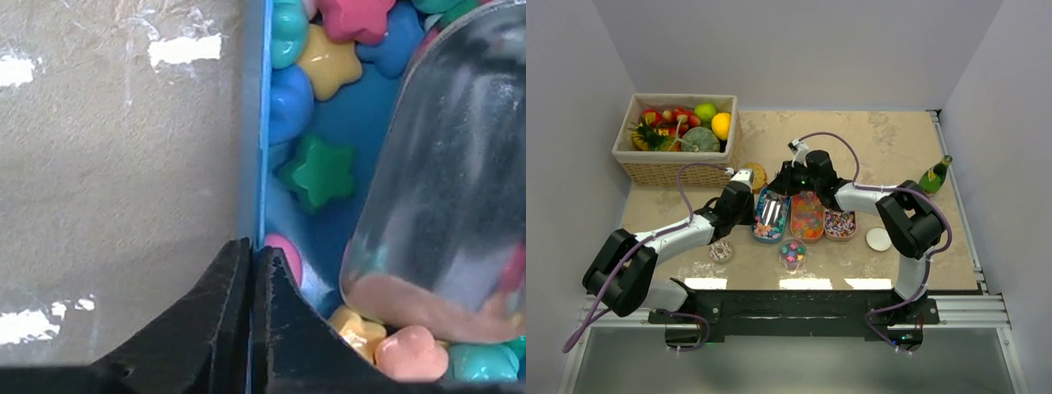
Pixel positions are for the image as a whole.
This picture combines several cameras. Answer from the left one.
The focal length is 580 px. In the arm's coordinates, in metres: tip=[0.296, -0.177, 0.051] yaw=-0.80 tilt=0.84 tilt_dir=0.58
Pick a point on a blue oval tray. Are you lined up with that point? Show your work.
Blue oval tray: at (256, 82)
Where the gripper would land, going straight down: (235, 234)
Error right in the picture ~ 0.001 m
Error up in the picture ~ 0.045 m
Picture right, in the arm's axes = (cos(yaw), sin(yaw)) = (cos(-0.80), sin(-0.80)) = (0.697, -0.717)
Picture up, in the arm's axes = (-sin(yaw), cos(yaw)) = (0.717, 0.697)
Move = error right * picture right + error up * picture up = 0.001 * (0.697, -0.717) + 0.045 * (0.717, 0.697) = (0.033, 0.031) m
Target = tip + move = (0.296, -0.177) + (0.033, 0.031) = (0.329, -0.146) m
Distance to move = sqrt(0.033**2 + 0.031**2) = 0.045 m
Lined up (within 0.02 m)? 0.045 >= 0.02, so no
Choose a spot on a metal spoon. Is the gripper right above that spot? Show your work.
Metal spoon: at (517, 172)
Where the gripper would land, going straight down: (235, 234)
Error right in the picture ~ 0.058 m
Error up in the picture ~ 0.023 m
Picture right, in the arm's axes = (cos(yaw), sin(yaw)) = (cos(-0.80), sin(-0.80)) = (0.697, -0.717)
Picture up, in the arm's axes = (-sin(yaw), cos(yaw)) = (0.717, 0.697)
Move = error right * picture right + error up * picture up = 0.058 * (0.697, -0.717) + 0.023 * (0.717, 0.697) = (0.057, -0.026) m
Target = tip + move = (0.296, -0.177) + (0.057, -0.026) = (0.353, -0.203) m
Distance to move = sqrt(0.057**2 + (-0.026)**2) = 0.063 m
Lined up (within 0.02 m)? 0.063 >= 0.02, so no
